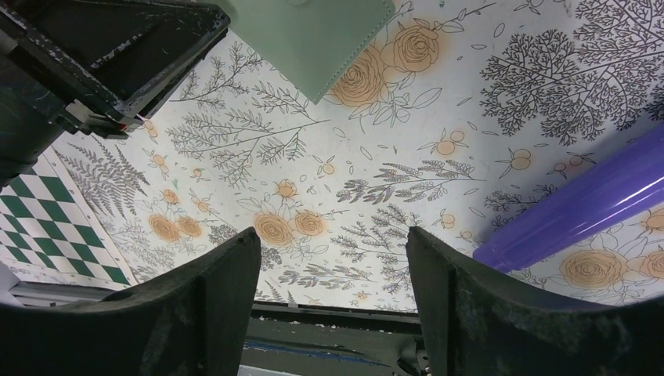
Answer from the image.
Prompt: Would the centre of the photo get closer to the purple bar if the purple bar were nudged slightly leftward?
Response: yes

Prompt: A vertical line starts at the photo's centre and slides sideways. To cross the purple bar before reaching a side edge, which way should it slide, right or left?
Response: right

